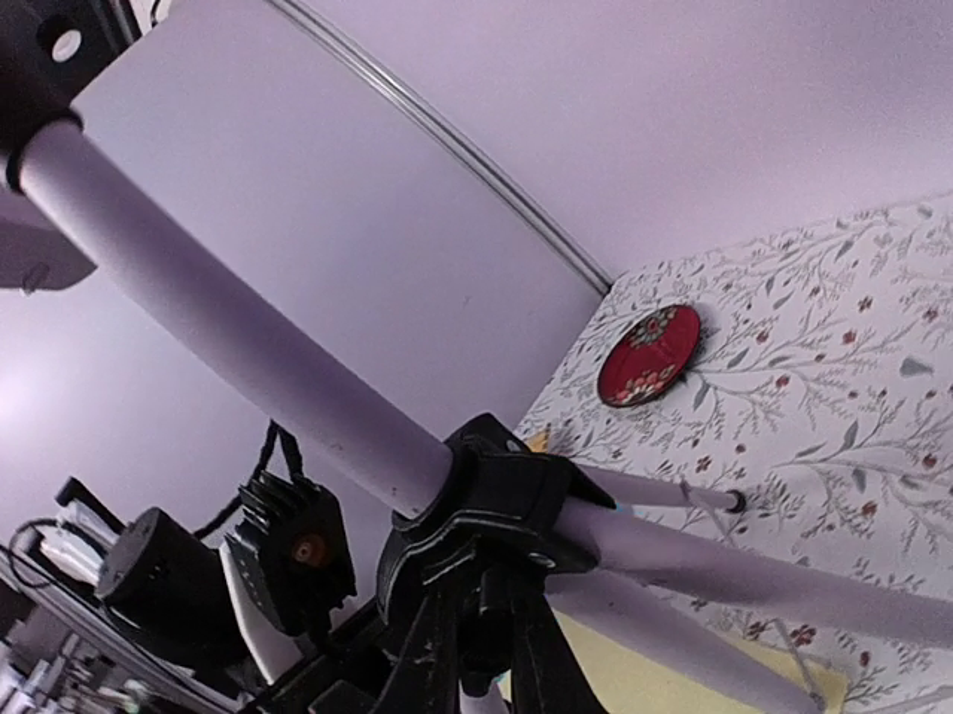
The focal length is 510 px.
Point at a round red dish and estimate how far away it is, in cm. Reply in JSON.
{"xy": [649, 357], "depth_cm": 60.1}
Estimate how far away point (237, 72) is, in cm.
69.2
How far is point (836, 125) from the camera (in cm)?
37.6
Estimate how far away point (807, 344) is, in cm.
40.2
